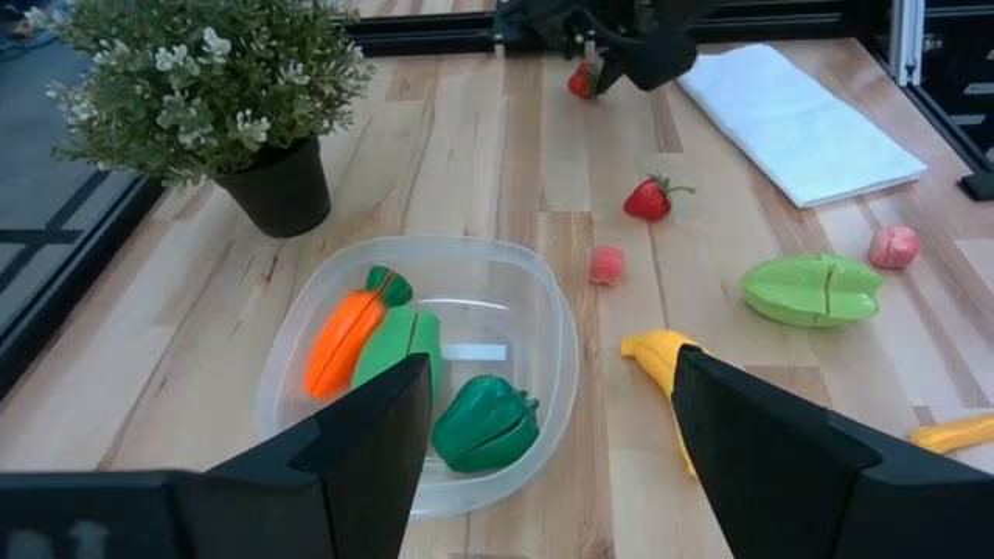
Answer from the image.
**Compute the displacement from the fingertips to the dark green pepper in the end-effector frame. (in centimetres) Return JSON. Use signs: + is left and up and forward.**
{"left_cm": 1.9, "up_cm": -10.2, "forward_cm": 11.7}

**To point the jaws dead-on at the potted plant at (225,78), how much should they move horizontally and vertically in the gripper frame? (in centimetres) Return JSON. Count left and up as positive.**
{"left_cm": 17.5, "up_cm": 6.9}

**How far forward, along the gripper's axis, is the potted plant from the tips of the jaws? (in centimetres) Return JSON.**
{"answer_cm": 22.3}

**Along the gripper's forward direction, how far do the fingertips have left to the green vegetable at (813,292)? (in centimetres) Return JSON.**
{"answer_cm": 19.3}

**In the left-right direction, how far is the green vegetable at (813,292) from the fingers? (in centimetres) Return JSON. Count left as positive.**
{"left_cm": -18.2}

